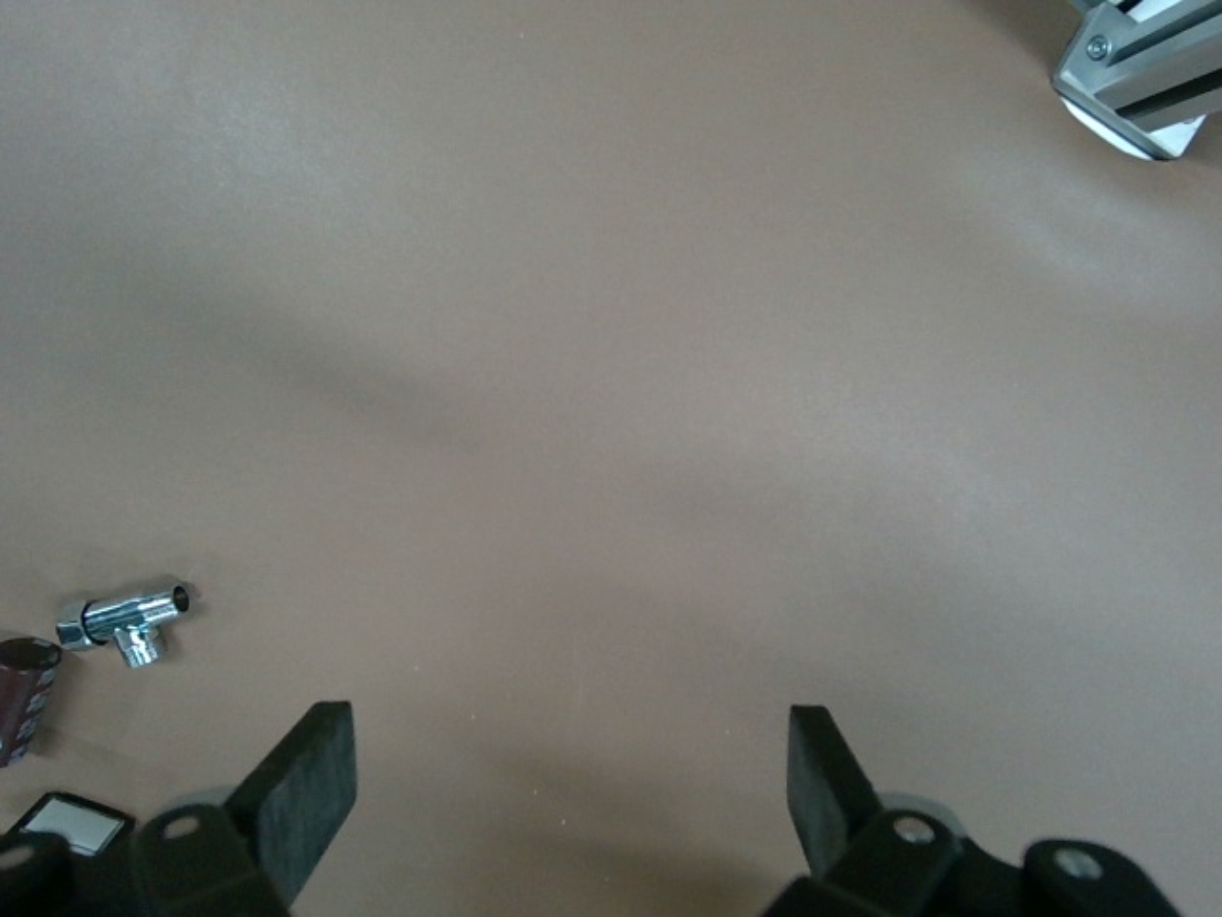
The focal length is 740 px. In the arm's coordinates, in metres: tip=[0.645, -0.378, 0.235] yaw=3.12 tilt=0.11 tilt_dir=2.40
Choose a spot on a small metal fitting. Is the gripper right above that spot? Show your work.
Small metal fitting: at (125, 619)
Spot straight below the gripper: (562, 512)
Offset right in the picture ≈ -0.226 m
Offset up in the picture ≈ -0.044 m
Picture right, in the arm's axes = (cos(yaw), sin(yaw)) = (cos(3.12), sin(3.12)) = (-1.000, 0.022)
Picture up, in the arm's axes = (-sin(yaw), cos(yaw)) = (-0.022, -1.000)
Move = offset right * picture right + offset up * picture up = -0.226 * (-1.000, 0.022) + (-0.044) * (-0.022, -1.000) = (0.227, 0.039) m
New position = tip + move = (0.645, -0.378) + (0.227, 0.039) = (0.872, -0.339) m
Length of the move = sqrt(0.227^2 + 0.039^2) = 0.230 m
Lined up (within 0.02 m)? 0.230 >= 0.02, so no
